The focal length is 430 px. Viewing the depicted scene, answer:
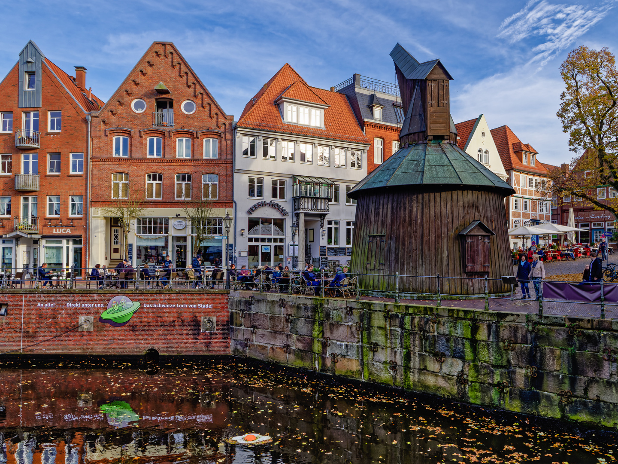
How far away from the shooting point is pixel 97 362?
16678mm

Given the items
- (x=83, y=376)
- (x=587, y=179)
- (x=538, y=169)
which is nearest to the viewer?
(x=83, y=376)

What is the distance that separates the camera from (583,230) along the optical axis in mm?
31780

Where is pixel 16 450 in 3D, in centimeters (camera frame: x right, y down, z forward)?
(-641, 478, 958)

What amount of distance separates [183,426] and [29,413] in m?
4.44

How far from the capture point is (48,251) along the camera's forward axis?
1067 inches

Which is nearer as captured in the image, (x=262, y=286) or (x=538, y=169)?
(x=262, y=286)

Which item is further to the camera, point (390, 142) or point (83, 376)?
point (390, 142)

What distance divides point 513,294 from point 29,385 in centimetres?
1711

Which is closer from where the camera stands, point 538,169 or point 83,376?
point 83,376

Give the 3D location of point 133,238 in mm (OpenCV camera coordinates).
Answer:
(-10887, 410, 26984)

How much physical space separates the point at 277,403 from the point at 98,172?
827 inches

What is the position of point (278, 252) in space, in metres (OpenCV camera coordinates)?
(-2.03, 1.37, 29.17)

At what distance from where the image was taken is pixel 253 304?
1663 cm

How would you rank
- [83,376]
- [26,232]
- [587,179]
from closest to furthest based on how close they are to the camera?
[83,376] < [587,179] < [26,232]

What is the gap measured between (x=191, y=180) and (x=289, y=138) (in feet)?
23.7

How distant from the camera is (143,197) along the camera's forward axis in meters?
27.2

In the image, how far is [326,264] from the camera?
2824 cm

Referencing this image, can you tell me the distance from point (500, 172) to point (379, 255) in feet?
96.7

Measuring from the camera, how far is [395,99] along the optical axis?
37646 mm

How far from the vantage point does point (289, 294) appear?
15637 mm

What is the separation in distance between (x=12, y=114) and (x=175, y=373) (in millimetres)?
22540

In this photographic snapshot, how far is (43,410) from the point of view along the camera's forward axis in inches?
467
